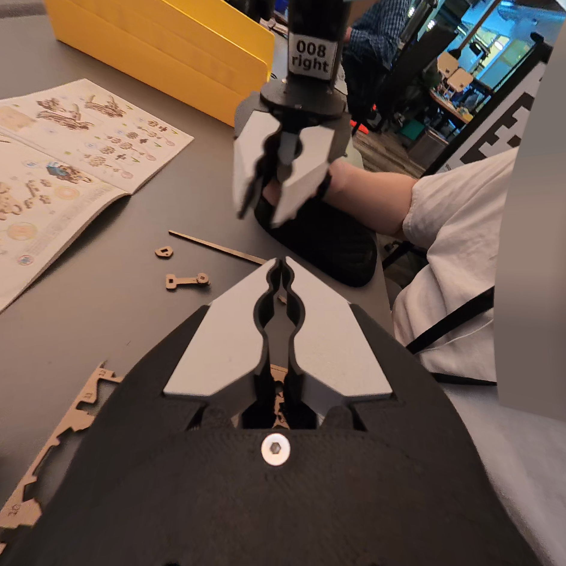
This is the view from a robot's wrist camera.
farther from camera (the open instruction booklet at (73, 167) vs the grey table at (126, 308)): The open instruction booklet.
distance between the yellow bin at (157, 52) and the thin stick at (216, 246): 305 mm.
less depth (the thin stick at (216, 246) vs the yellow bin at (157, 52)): The thin stick.
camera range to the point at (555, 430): 169 mm.
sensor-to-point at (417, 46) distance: 1665 mm.
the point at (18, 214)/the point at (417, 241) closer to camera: The point at (18, 214).
